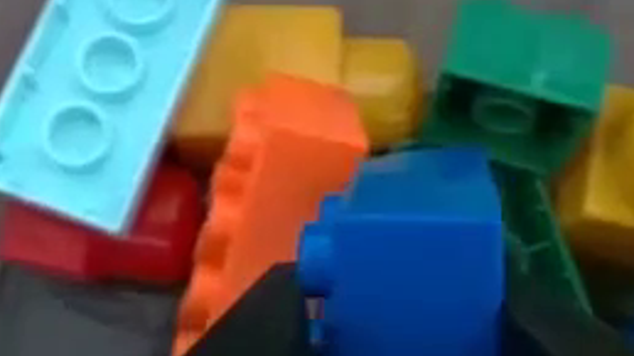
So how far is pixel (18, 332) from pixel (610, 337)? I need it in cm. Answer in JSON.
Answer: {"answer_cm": 15.1}
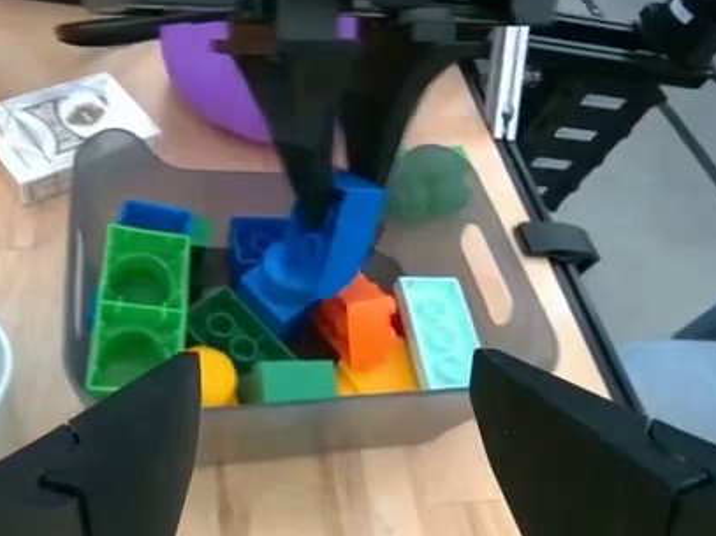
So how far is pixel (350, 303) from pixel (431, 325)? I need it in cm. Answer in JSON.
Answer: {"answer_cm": 4.7}
